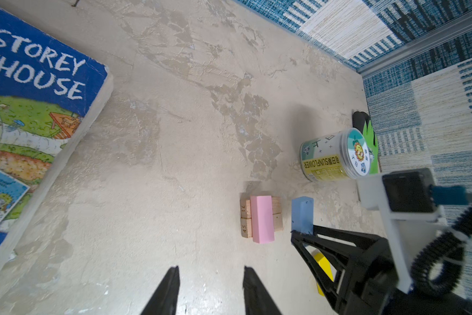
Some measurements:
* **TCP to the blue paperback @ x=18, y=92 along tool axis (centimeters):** 9.7
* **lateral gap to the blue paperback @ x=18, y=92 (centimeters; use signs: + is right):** -15.8
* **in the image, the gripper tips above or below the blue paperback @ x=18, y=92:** below
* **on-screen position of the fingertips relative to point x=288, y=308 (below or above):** above
